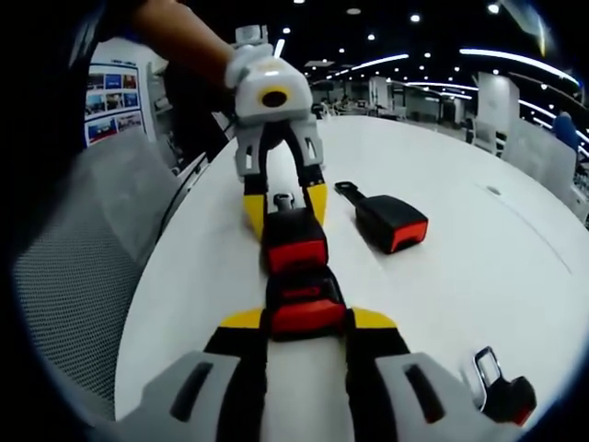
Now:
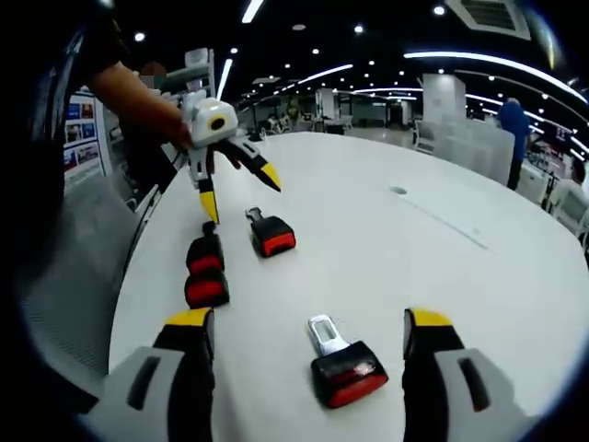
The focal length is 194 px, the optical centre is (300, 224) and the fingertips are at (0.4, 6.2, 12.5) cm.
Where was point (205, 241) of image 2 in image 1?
[292, 218]
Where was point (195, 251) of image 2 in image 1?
[280, 231]
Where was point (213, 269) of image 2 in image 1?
[315, 258]
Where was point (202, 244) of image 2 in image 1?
[293, 223]
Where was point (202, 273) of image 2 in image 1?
[297, 262]
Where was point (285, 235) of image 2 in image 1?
[419, 225]
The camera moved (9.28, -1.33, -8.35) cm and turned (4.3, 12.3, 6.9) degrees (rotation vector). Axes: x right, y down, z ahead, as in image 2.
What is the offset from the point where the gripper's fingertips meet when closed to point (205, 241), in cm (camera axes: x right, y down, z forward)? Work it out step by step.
Same point in image 1: (292, 218)
Lens distortion: too large to triangulate
Depth by eye ≈ 24.9 cm
Right of the camera ≈ -13.4 cm
Down from the camera ≈ 2.4 cm
From the fingertips = (right, down, depth) − fingertips = (-13.4, 2.4, 24.9) − (0.4, 6.2, 12.5) = (-13.8, -3.8, 12.4) cm
Between the fingers? no
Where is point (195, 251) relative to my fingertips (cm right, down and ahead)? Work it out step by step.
Same point in image 1: (280, 231)
Lens distortion: too large to triangulate
Depth by eye ≈ 22.6 cm
Right of the camera ≈ -13.8 cm
Down from the camera ≈ 3.6 cm
From the fingertips = (right, down, depth) − fingertips = (-13.8, 3.6, 22.6) − (0.4, 6.2, 12.5) = (-14.2, -2.6, 10.1) cm
Between the fingers? no
